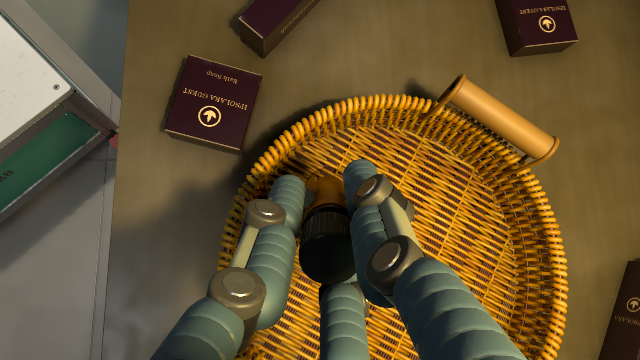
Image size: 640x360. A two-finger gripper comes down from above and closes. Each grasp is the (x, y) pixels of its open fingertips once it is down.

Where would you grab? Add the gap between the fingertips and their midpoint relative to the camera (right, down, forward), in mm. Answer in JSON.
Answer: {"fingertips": [[153, 117], [276, 105]], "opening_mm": 77, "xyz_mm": [-67, -45, 246]}

